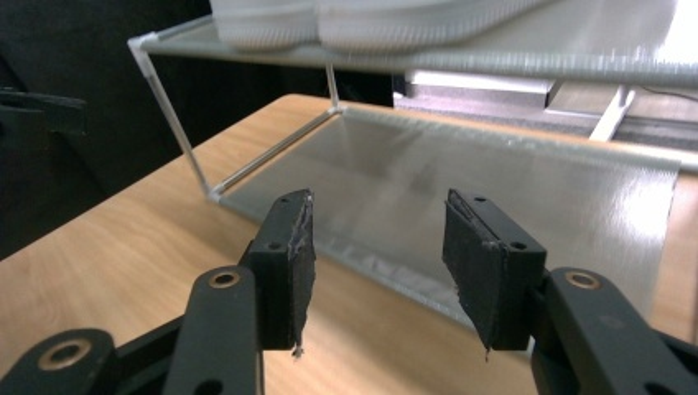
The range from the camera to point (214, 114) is 141.7 centimetres.
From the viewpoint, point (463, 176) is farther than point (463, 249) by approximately 31.0 centimetres.
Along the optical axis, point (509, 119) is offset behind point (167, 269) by 128.7 centimetres.
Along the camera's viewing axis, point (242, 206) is 44.0 centimetres out.
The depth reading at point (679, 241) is 28.4 centimetres.
